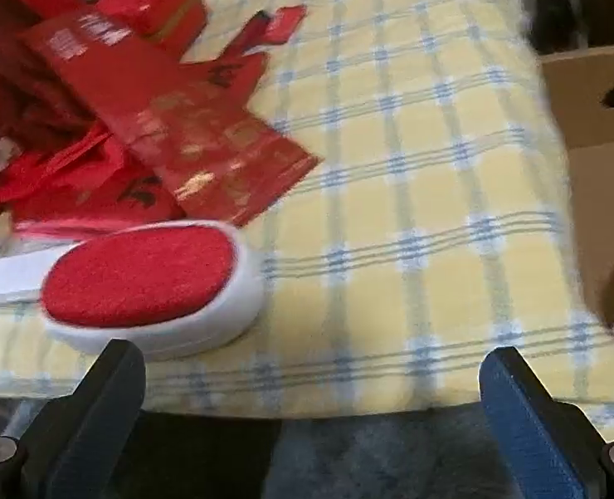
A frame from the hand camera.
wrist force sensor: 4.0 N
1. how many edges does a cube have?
A cube has 12 edges.
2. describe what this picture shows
A gripper's two fingers are in front of a plaid cloth holding a white brush-like tool with a red fuzzy pad and a pile of shiny red packets, with a brown cardboard-like object at the right edge.
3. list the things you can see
A white-handled tool with a red pad, red packets, a checked cloth, a brown cardboard-like object and two gripper fingers.
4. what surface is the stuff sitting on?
A yellow and blue plaid cloth
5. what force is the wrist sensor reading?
The wrist force sensor reads 4.0 N.
6. Compute the depth of the spot at pixel (546, 169) in camera coordinates. Answer in millimetres. A rough figure will do.
Around 204 millimeters
